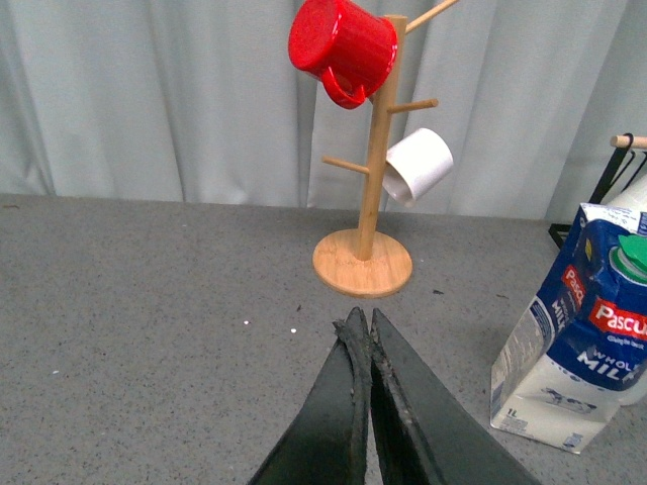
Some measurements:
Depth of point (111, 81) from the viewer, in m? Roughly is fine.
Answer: 0.54
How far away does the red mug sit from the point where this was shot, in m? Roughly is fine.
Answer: 0.32
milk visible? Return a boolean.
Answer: true
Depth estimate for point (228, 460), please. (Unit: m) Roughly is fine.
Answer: 0.33
